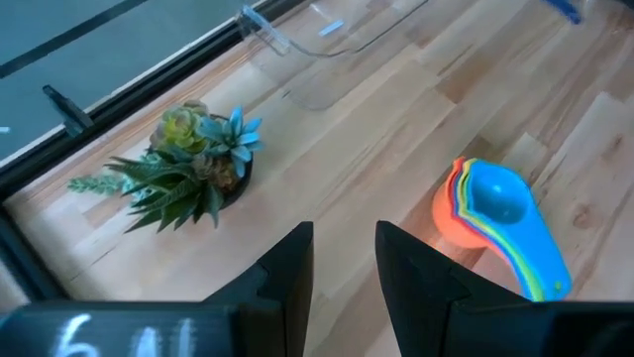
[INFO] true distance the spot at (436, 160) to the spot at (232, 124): 24.5 centimetres
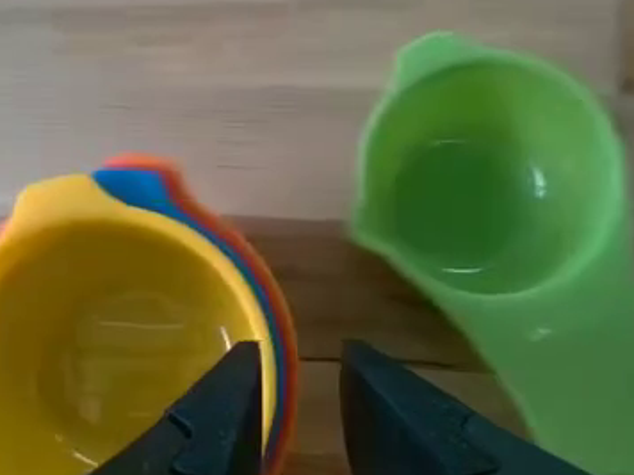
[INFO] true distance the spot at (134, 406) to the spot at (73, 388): 1.6 centimetres
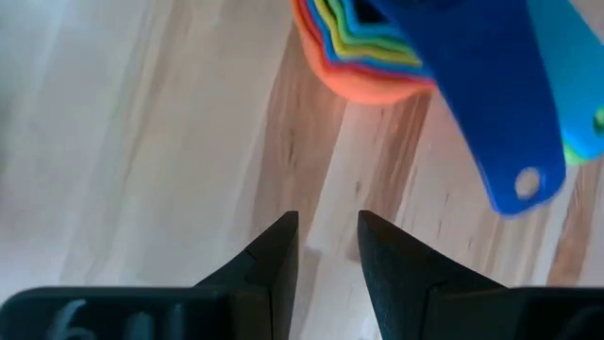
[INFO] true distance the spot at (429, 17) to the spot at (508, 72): 3.3 centimetres
